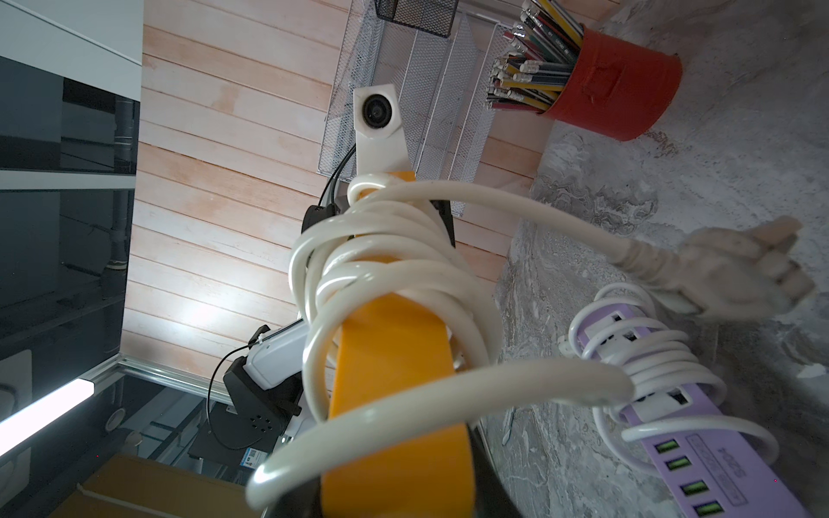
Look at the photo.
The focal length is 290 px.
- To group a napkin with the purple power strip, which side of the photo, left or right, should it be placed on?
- Right
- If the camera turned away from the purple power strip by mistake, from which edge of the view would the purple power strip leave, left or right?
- Right
